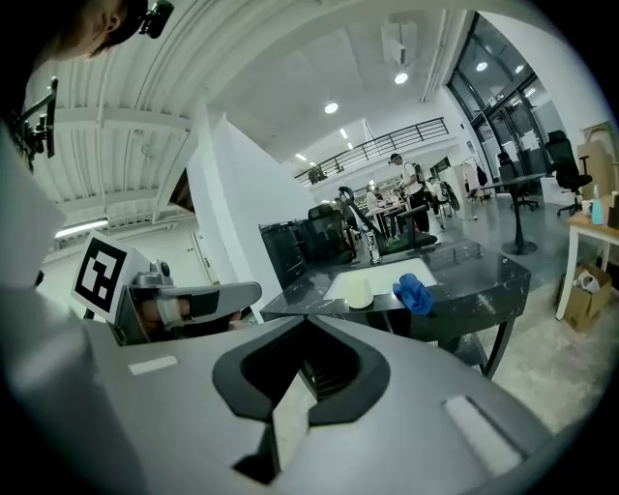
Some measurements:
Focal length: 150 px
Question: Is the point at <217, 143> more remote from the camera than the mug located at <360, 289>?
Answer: Yes

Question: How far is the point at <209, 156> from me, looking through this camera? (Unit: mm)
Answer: Approximately 972 mm.

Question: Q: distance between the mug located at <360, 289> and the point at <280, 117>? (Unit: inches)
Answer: Straight line: 253.9 in.

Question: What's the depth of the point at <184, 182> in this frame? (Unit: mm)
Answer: I'd say 1980 mm.

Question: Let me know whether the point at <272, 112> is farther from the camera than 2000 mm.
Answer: Yes

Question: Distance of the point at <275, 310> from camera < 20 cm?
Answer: No

